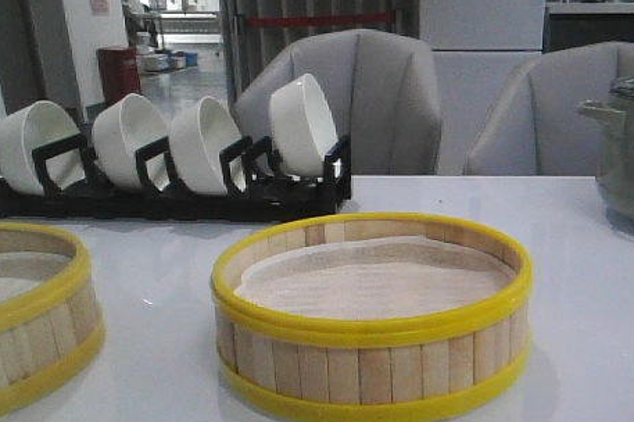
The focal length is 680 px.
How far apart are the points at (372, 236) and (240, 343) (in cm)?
19.5
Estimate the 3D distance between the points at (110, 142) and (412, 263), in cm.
41.3
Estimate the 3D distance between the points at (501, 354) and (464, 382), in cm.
3.5
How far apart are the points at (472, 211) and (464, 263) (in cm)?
28.3
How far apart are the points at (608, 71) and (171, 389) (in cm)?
92.6
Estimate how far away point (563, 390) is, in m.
0.447
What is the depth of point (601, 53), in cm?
112.6
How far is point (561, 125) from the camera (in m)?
1.083
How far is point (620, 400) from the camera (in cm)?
43.8
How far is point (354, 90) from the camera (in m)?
1.579
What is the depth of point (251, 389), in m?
0.417
